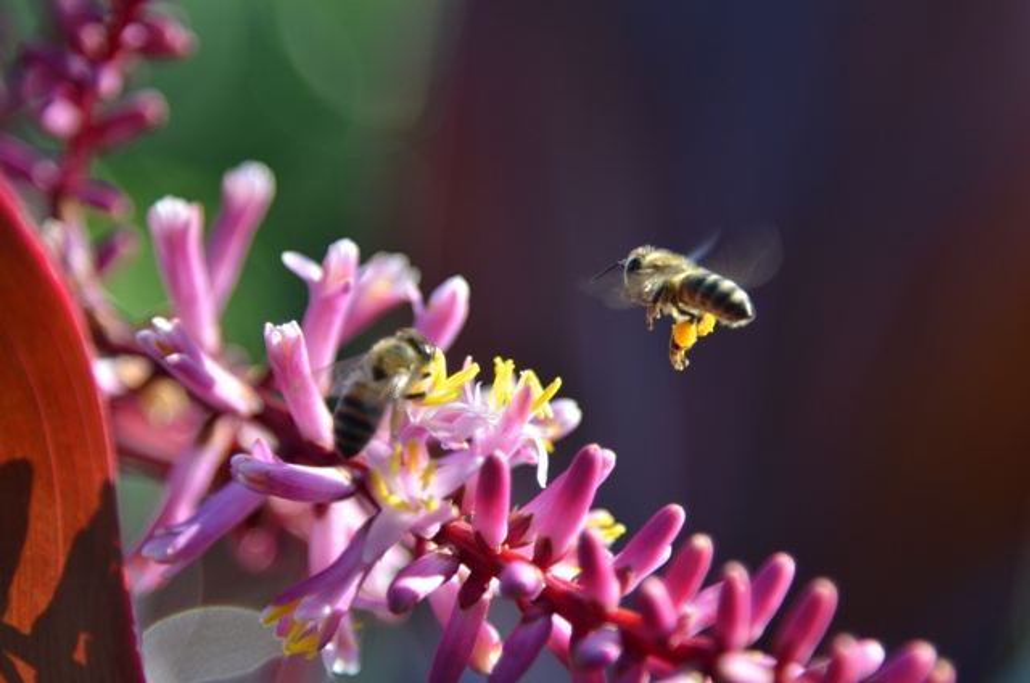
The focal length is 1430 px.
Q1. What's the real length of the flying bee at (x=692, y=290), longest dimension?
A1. 1.8 centimeters.

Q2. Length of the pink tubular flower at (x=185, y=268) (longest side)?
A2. 1.4 centimeters.

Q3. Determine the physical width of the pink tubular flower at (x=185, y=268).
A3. 0.4 centimeters.

